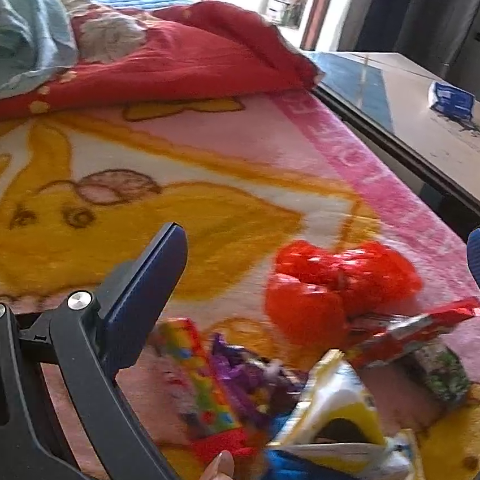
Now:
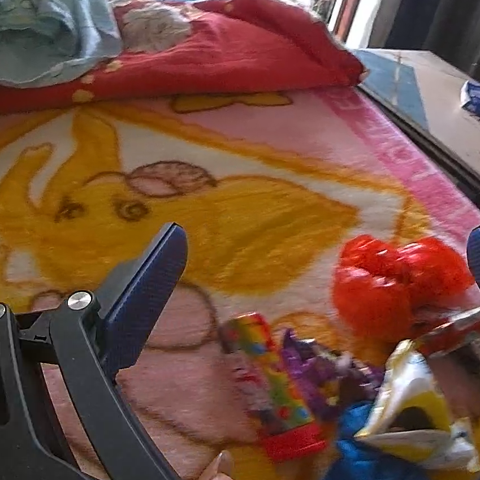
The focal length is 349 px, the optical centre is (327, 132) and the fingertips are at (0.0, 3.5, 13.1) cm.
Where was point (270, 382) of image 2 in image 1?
[195, 387]
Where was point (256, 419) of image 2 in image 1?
[184, 422]
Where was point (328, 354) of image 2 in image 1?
[257, 361]
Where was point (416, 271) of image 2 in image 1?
[353, 278]
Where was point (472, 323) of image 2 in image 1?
[412, 332]
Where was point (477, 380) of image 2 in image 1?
[422, 390]
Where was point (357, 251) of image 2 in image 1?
[289, 258]
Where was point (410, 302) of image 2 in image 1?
[345, 309]
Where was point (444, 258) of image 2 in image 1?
[387, 264]
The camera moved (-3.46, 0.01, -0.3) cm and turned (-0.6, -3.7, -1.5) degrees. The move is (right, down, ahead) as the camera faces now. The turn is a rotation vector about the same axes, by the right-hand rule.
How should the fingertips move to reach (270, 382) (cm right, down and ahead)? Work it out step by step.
Match in image 1: (195, 387)
Lens distortion: too large to triangulate
Depth ≈ 14.8 cm
Right of the camera ≈ -3.0 cm
Down from the camera ≈ 13.3 cm
Offset = (right, down, depth) − fingertips = (-3.0, 13.3, 14.8) − (0.0, 3.5, 13.1) = (-3.0, 9.8, 1.7) cm
Between the fingers? no
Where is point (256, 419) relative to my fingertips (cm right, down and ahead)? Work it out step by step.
Match in image 1: (184, 422)
Lens distortion: too large to triangulate
Depth ≈ 13.6 cm
Right of the camera ≈ -3.8 cm
Down from the camera ≈ 15.3 cm
Offset = (right, down, depth) − fingertips = (-3.8, 15.3, 13.6) − (0.0, 3.5, 13.1) = (-3.8, 11.8, 0.5) cm
Between the fingers? no
